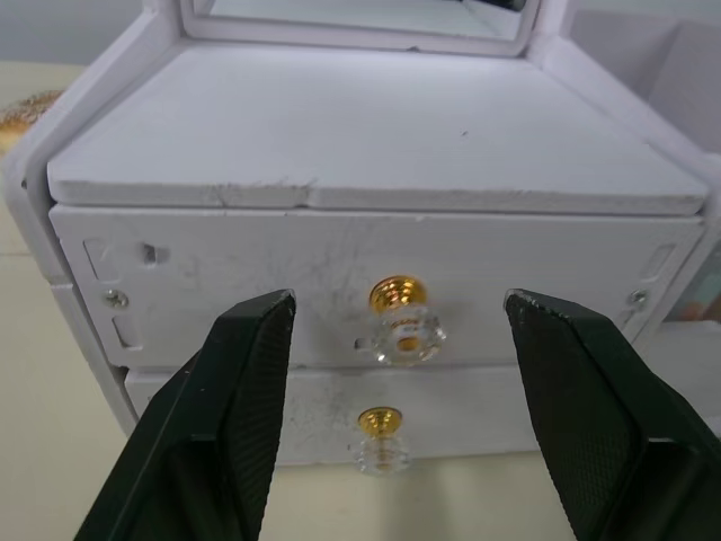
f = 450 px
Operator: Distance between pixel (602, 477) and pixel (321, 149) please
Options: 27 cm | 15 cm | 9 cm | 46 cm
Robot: 9 cm
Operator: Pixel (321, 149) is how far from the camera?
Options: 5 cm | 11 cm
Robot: 11 cm
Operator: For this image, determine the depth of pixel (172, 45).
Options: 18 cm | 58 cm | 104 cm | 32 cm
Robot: 18 cm
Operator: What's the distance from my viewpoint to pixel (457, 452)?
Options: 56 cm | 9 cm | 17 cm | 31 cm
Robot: 17 cm
